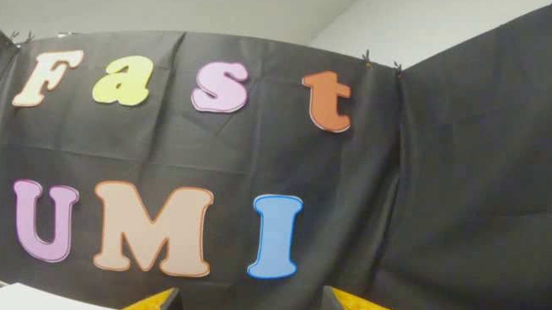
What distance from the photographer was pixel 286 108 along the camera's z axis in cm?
98.7

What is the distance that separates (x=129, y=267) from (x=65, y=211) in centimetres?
29.2

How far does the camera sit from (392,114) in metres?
1.06

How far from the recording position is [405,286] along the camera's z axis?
722 mm

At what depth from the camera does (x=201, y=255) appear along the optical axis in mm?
754

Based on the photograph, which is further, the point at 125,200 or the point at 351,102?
the point at 351,102

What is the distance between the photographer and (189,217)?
77.4 centimetres

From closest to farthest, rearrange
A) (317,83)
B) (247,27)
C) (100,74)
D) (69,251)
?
(69,251) → (100,74) → (317,83) → (247,27)

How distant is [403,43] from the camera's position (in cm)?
129.1

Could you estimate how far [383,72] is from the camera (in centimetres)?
113.7

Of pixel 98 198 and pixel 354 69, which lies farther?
pixel 354 69

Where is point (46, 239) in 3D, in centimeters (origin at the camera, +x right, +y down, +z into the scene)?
(-72.9, 29.2, 58.8)

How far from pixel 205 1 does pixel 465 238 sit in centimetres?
261.0

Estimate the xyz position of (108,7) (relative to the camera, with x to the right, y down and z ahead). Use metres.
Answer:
(-1.522, -1.659, 1.827)

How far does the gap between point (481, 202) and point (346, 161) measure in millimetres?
519

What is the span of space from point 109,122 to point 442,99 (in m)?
1.19

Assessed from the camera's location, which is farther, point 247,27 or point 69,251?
point 247,27

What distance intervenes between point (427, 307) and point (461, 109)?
0.74 metres

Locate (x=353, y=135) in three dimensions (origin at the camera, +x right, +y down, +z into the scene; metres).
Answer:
(0.301, -0.090, 1.016)

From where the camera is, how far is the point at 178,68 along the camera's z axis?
35.88 inches

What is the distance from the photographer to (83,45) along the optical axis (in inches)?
30.53

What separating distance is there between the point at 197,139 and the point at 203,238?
365 millimetres

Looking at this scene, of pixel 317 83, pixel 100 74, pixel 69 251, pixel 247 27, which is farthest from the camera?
pixel 247 27
